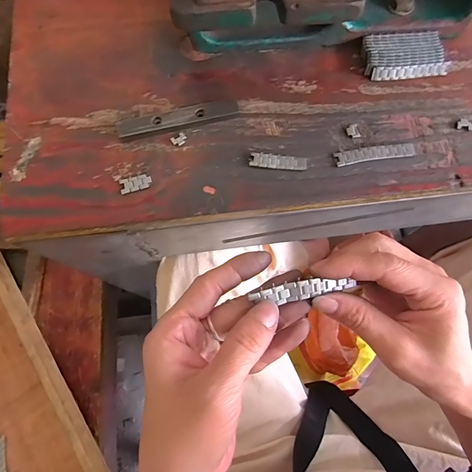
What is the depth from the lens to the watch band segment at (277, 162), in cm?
28.9
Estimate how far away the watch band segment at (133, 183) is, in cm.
28.4
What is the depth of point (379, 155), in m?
0.292
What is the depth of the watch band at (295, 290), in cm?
20.5
